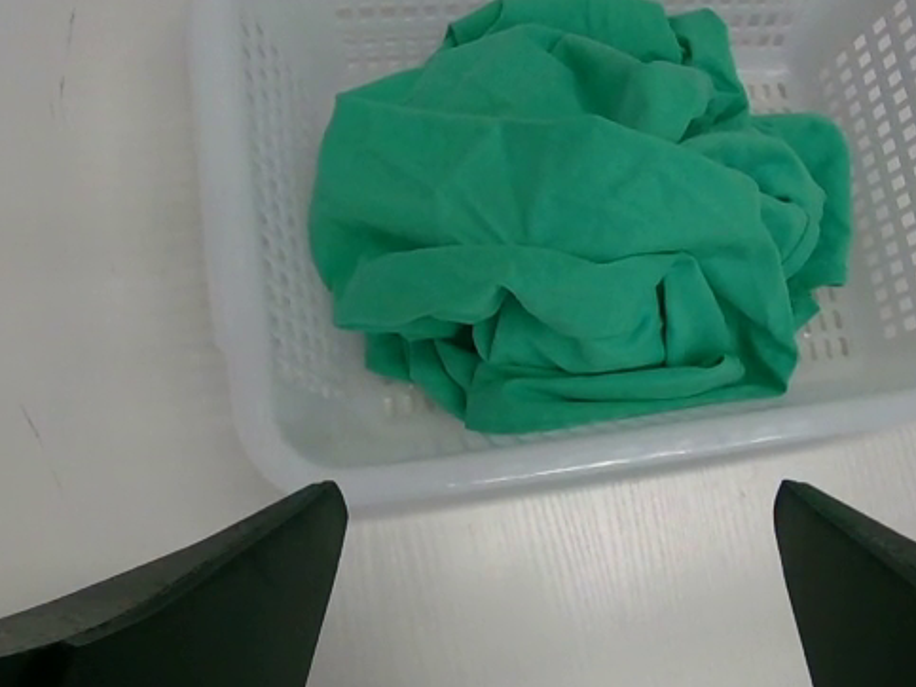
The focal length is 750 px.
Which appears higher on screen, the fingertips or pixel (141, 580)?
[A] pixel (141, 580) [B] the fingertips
[B] the fingertips
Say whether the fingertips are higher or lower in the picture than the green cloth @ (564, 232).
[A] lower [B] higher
[A] lower
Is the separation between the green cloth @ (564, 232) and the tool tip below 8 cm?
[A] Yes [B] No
[B] No
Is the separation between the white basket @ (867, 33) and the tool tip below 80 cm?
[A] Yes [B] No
[A] Yes
